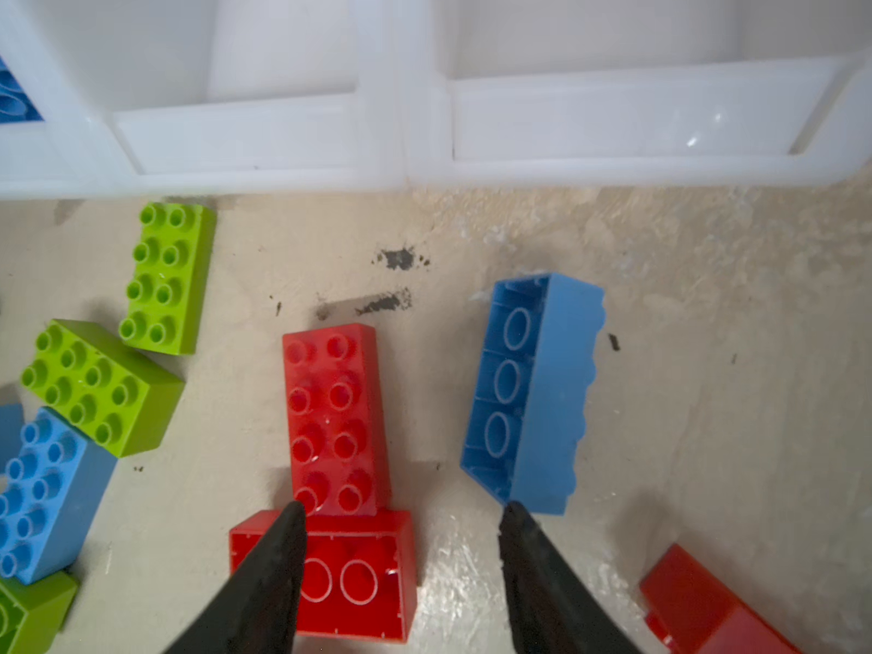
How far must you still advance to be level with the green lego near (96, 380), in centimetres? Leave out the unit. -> 7.0
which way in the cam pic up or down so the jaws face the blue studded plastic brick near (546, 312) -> up
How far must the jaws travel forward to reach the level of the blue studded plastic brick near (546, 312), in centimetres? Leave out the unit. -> 3.3
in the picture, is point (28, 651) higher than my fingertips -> no
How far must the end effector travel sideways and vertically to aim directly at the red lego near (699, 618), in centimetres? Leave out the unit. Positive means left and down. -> -8.0, 2.3
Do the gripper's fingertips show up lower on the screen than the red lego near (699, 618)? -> no
